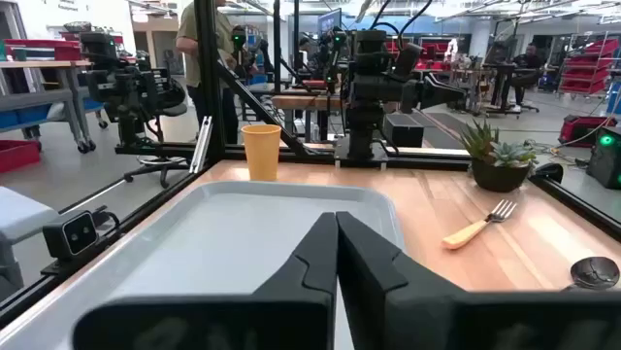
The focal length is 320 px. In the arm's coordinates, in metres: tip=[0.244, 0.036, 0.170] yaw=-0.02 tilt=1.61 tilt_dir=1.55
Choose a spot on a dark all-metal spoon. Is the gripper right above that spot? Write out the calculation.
Dark all-metal spoon: pixel (594, 270)
Spot straight below the gripper: below the picture
Offset right in the picture ≈ 0.334 m
Offset up in the picture ≈ 0.223 m
Picture right, in the arm's axes = (cos(yaw), sin(yaw)) = (cos(-0.02), sin(-0.02)) = (1.000, -0.020)
Picture up, in the arm's axes = (-sin(yaw), cos(yaw)) = (0.020, 1.000)
Move = offset right × picture right + offset up × picture up = 0.334 × (1.000, -0.020) + 0.223 × (0.020, 1.000) = (0.338, 0.216) m
Target = tip + move = (0.244, 0.036) + (0.338, 0.216) = (0.582, 0.252) m
Distance to move = √(0.338² + 0.216²) = 0.401 m
Lined up (within 0.02 m)? 0.401 ≥ 0.02, so no
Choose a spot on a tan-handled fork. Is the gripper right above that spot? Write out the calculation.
Tan-handled fork: pixel (458, 238)
Spot straight below the gripper: below the picture
Offset right in the picture ≈ 0.206 m
Offset up in the picture ≈ 0.303 m
Picture right, in the arm's axes = (cos(yaw), sin(yaw)) = (cos(-0.02), sin(-0.02)) = (1.000, -0.020)
Picture up, in the arm's axes = (-sin(yaw), cos(yaw)) = (0.020, 1.000)
Move = offset right × picture right + offset up × picture up = 0.206 × (1.000, -0.020) + 0.303 × (0.020, 1.000) = (0.212, 0.299) m
Target = tip + move = (0.244, 0.036) + (0.212, 0.299) = (0.456, 0.335) m
Distance to move = √(0.212² + 0.299²) = 0.367 m
Lined up (within 0.02 m)? 0.367 ≥ 0.02, so no
